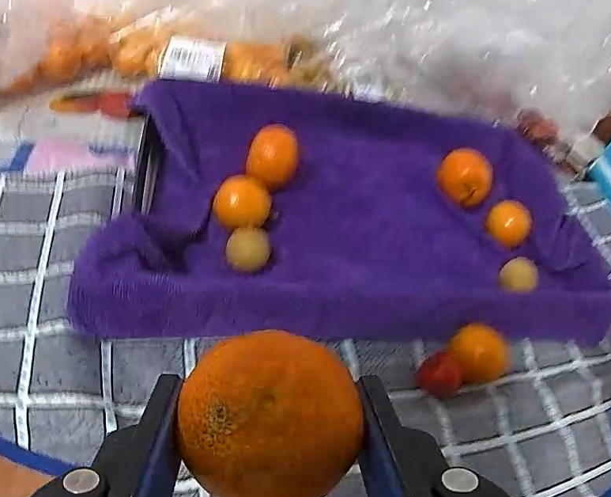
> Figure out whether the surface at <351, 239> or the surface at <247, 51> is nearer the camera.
the surface at <351, 239>
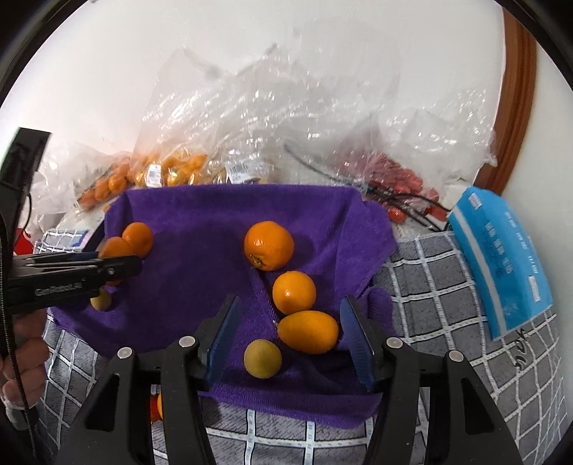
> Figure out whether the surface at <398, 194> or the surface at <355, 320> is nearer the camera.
the surface at <355, 320>
